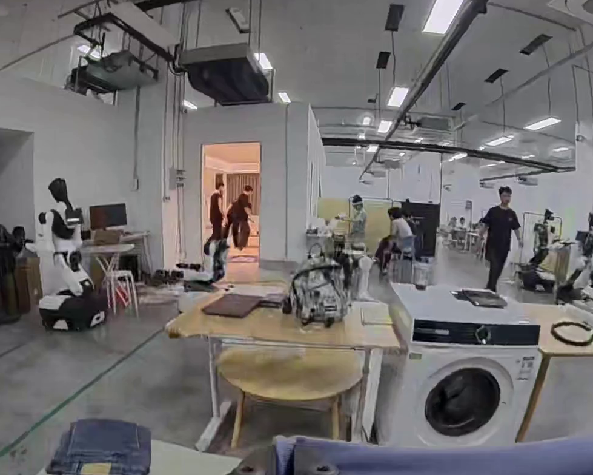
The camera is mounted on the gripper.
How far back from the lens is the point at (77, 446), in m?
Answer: Looks like 0.678 m.
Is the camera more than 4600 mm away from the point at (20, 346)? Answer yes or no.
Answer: no
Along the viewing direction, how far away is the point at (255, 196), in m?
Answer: I'd estimate 6.574 m.
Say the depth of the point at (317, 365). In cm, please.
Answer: About 169.5 cm from the camera.
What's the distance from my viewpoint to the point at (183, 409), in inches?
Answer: It's roughly 73.5 in from the lens.
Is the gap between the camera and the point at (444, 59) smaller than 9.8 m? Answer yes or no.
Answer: yes
